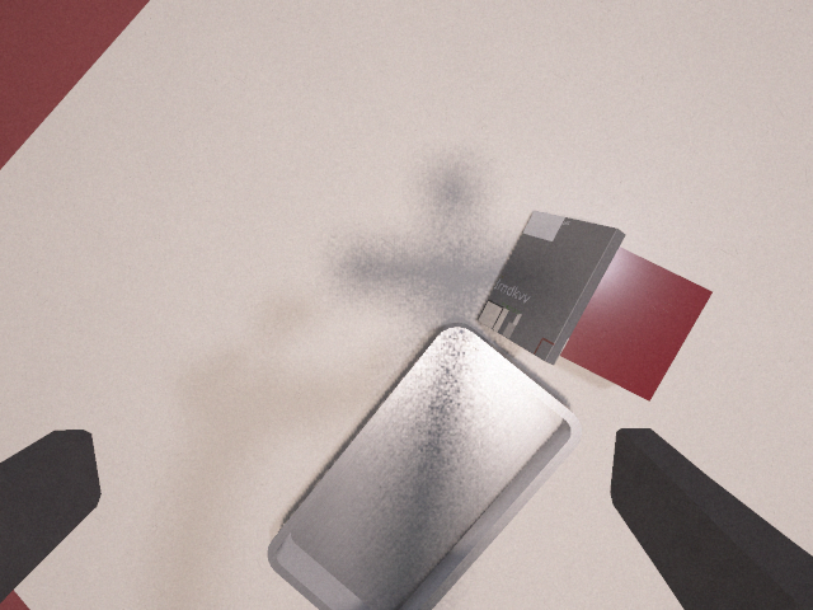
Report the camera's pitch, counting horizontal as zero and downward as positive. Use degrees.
83°.

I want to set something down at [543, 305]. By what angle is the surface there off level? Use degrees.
53°.

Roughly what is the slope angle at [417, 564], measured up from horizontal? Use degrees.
0°.

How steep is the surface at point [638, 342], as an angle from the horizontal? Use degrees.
0°.

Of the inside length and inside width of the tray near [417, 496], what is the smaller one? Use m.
0.118 meters.

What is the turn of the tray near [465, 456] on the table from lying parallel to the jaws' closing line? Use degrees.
51°.

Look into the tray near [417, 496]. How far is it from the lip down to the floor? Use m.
0.032 meters.

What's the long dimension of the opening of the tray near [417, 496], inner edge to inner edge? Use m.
0.242 meters.

